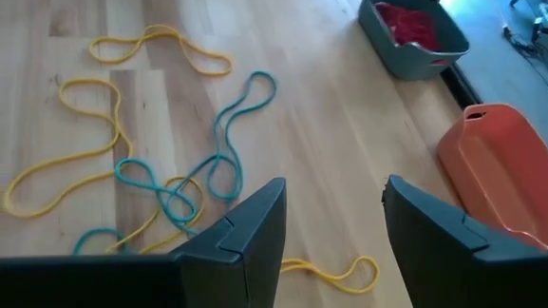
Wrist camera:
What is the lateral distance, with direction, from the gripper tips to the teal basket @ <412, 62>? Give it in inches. Just about 4.5 in right.
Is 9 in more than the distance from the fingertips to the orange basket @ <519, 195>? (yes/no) no
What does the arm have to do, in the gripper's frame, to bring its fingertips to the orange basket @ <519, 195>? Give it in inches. It's 9.2 in right, 5.2 in down and 8.4 in forward in the gripper's frame.
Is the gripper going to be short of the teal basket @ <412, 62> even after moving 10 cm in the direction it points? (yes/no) yes
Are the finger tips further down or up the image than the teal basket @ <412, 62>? The finger tips are further down in the image.
